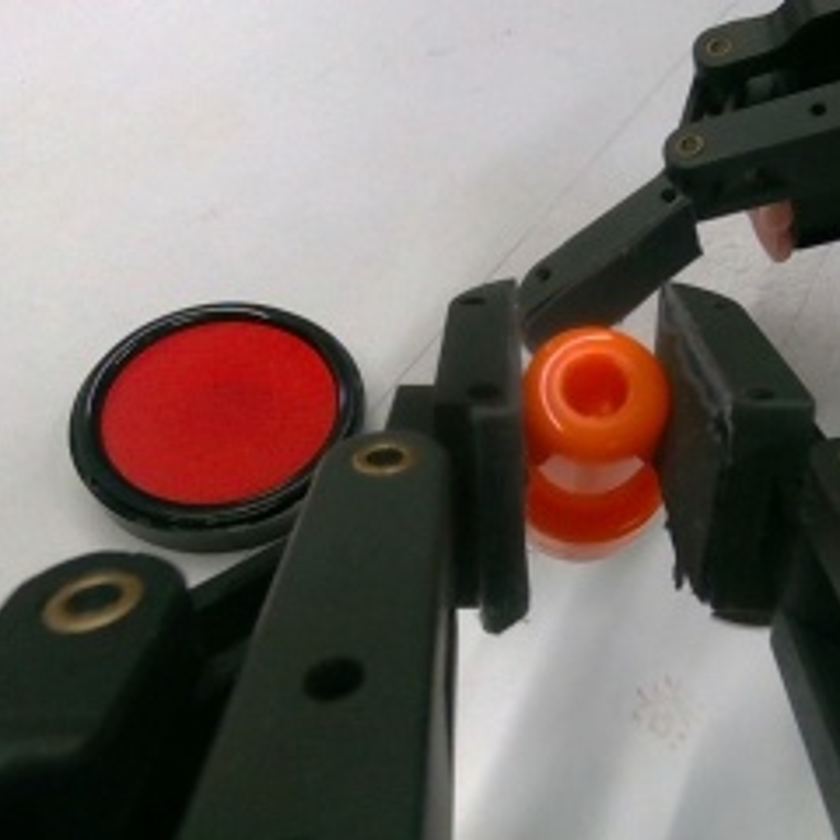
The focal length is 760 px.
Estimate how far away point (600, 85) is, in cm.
31.6
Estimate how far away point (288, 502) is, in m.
0.17
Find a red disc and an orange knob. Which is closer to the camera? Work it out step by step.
Red disc: pixel (222, 397), depth ~ 18.8 cm
Orange knob: pixel (593, 376), depth ~ 10.6 cm
Compare the depths: 10.6 < 18.8
Answer: orange knob
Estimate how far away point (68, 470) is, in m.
0.18
